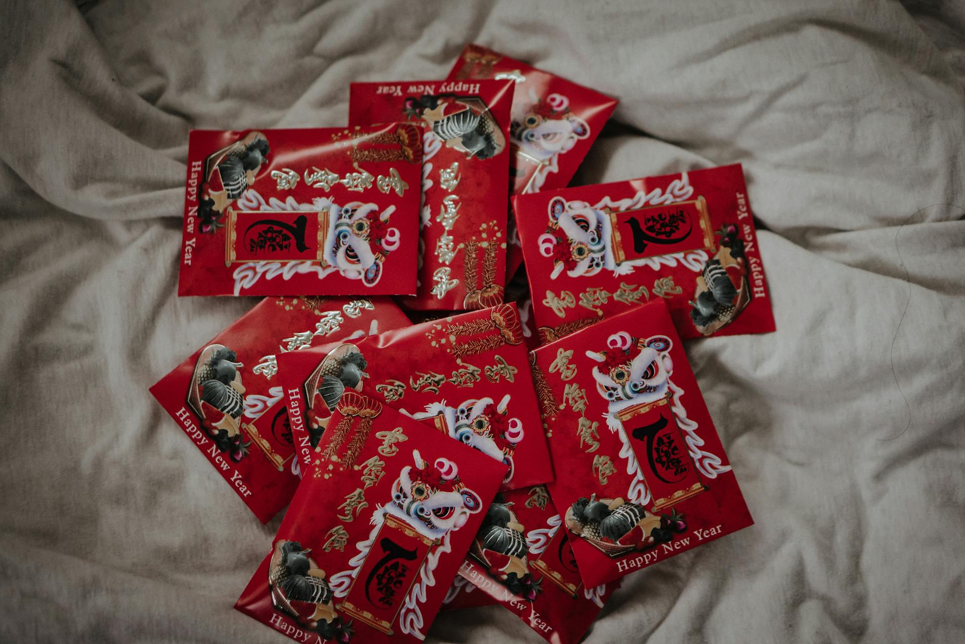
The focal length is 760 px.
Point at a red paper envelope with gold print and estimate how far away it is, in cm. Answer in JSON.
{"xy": [633, 446], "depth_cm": 35.1}
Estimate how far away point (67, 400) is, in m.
0.357
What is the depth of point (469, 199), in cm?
37.6
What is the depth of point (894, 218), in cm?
36.1
